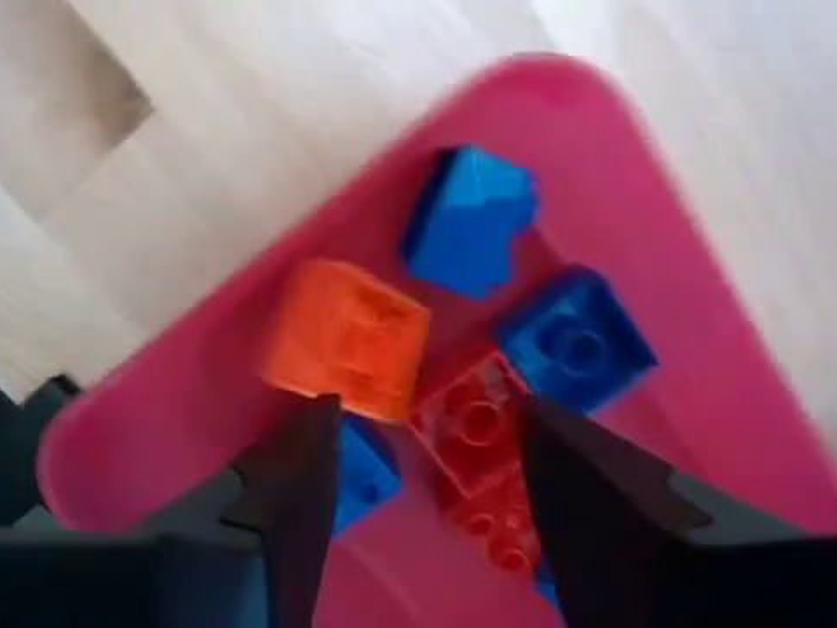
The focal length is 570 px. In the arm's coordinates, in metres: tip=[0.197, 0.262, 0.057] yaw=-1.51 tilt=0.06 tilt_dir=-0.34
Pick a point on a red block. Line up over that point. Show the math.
Red block: at (475, 428)
Where the gripper would land: (407, 319)
Error right in the picture ≈ 0.018 m
Error up in the picture ≈ -0.027 m
Picture right, in the arm's axes = (cos(yaw), sin(yaw)) = (cos(-1.51), sin(-1.51)) = (0.061, -0.998)
Picture up, in the arm's axes = (-sin(yaw), cos(yaw)) = (0.998, 0.061)
Move = error right · picture right + error up · picture up = 0.018 · (0.061, -0.998) + (-0.027) · (0.998, 0.061) = (-0.026, -0.020) m
New position = tip + move = (0.197, 0.262) + (-0.026, -0.020) = (0.171, 0.242) m
Length of the move = √((-0.026)² + (-0.020)²) = 0.033 m
Already lined up (within 0.02 m)? 0.033 ≥ 0.02, so no
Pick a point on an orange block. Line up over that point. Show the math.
Orange block: at (346, 341)
Where the gripper would land: (407, 319)
Error right in the picture ≈ -0.018 m
Error up in the picture ≈ 0.007 m (as if seen from straight overhead; perspective puts the point's pixel below the landing spot)
Picture right, in the arm's axes = (cos(yaw), sin(yaw)) = (cos(-1.51), sin(-1.51)) = (0.061, -0.998)
Picture up, in the arm's axes = (-sin(yaw), cos(yaw)) = (0.998, 0.061)
Move = error right · picture right + error up · picture up = -0.018 · (0.061, -0.998) + 0.007 · (0.998, 0.061) = (0.006, 0.018) m
New position = tip + move = (0.197, 0.262) + (0.006, 0.018) = (0.203, 0.280) m
Length of the move = √(0.006² + 0.018²) = 0.019 m
Already lined up (within 0.02 m)? 0.019 < 0.02, so yes
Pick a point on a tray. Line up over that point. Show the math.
Tray: at (689, 299)
Where the gripper would land: (407, 319)
Error right in the picture ≈ 0.086 m
Error up in the picture ≈ 0.006 m
Picture right, in the arm's axes = (cos(yaw), sin(yaw)) = (cos(-1.51), sin(-1.51)) = (0.061, -0.998)
Picture up, in the arm's axes = (-sin(yaw), cos(yaw)) = (0.998, 0.061)
Move = error right · picture right + error up · picture up = 0.086 · (0.061, -0.998) + 0.006 · (0.998, 0.061) = (0.011, -0.085) m
New position = tip + move = (0.197, 0.262) + (0.011, -0.085) = (0.208, 0.177) m
Length of the move = √(0.011² + (-0.085)²) = 0.086 m
Already lined up (within 0.02 m)? 0.086 ≥ 0.02, so no
